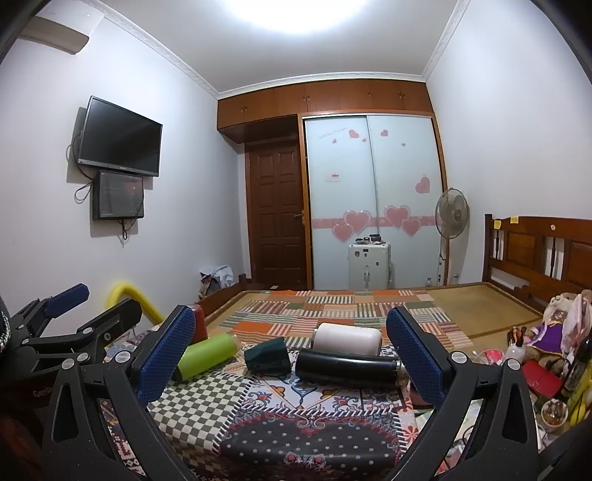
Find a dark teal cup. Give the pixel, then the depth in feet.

x=268, y=355, 1.3 feet

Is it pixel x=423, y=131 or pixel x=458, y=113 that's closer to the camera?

pixel x=458, y=113

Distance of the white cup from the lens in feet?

1.4 feet

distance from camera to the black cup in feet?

1.1 feet

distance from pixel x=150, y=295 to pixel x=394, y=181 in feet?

8.0 feet

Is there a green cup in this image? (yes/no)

yes

